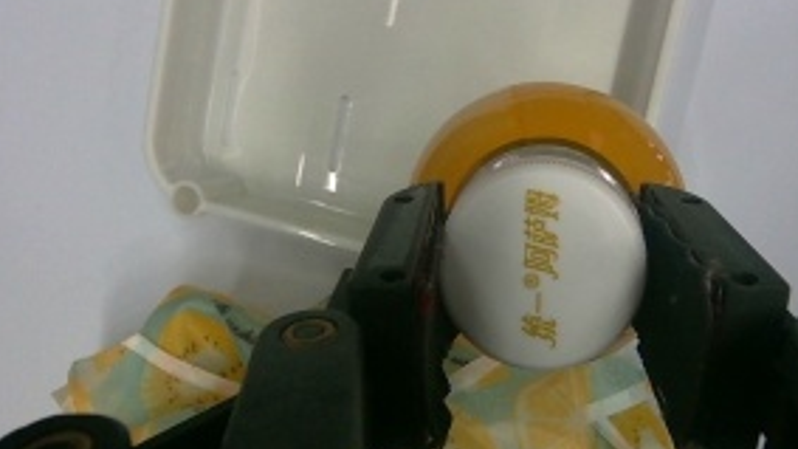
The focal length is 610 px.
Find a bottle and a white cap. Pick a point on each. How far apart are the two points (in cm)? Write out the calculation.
Bottle: pixel (545, 156), depth ≈ 9.4 cm
White cap: pixel (545, 249), depth ≈ 9.1 cm
Gap in the image plane ≈ 1.4 cm
Depth gap = 9.4 − 9.1 = 0.3 cm
Straight-line distance = √(gap in the image plane² + depth gap²) = √(1.4² + 0.3²) = 1.4 cm
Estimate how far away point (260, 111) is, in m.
0.29
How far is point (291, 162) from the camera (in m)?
0.29
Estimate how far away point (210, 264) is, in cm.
30.8
